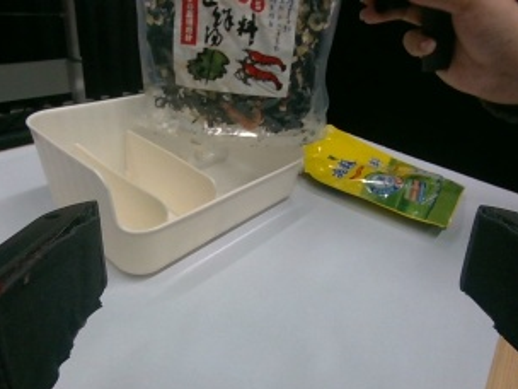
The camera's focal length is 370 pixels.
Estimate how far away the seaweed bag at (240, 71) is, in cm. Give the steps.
Real size ≈ 15.8 cm
Edge pixels: (142, 71), (324, 71)
Size in the image = 324 − 142 = 182 px
Distance from the camera = focal length × real size / size in the image = 370 × 15.8 / 182 = 32.1 cm
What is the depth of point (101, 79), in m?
2.189
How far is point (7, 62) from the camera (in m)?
1.614
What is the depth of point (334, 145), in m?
0.517
